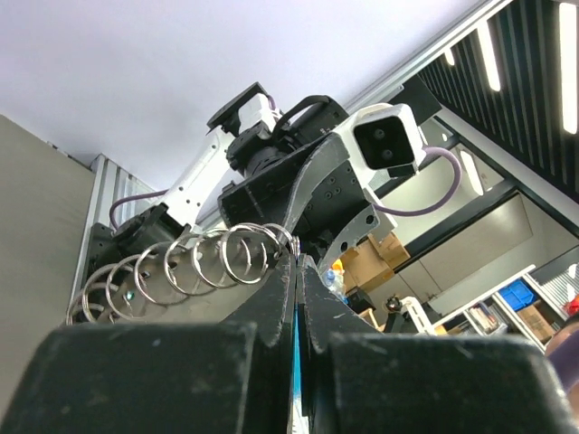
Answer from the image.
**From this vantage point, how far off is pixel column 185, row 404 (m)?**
0.03 metres

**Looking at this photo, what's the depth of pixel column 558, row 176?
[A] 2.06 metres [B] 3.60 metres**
[B] 3.60 metres

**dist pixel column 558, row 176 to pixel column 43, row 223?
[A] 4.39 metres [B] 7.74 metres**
[A] 4.39 metres

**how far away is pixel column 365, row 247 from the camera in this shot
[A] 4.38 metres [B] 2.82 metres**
[A] 4.38 metres

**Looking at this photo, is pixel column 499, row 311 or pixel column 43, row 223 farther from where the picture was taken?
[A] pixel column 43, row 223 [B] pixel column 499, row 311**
[B] pixel column 499, row 311

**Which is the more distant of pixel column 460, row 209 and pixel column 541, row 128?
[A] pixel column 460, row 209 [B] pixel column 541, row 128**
[A] pixel column 460, row 209

